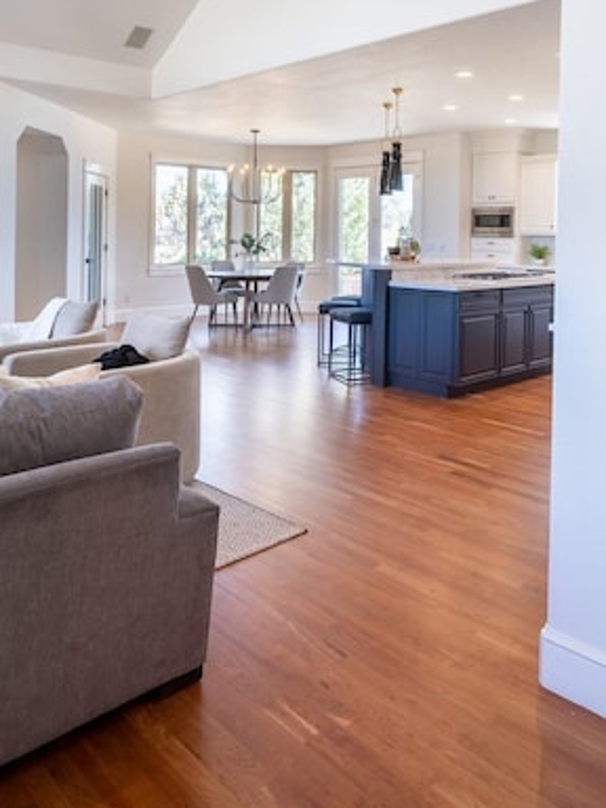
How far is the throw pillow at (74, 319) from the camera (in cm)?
436.7
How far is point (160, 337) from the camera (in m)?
3.58
